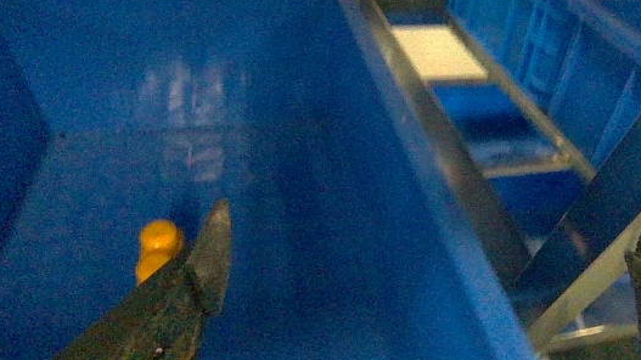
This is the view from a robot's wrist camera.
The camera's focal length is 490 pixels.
[INFO] end effector tip to the yellow block seen at (157, 246) distance (centimetres): 34
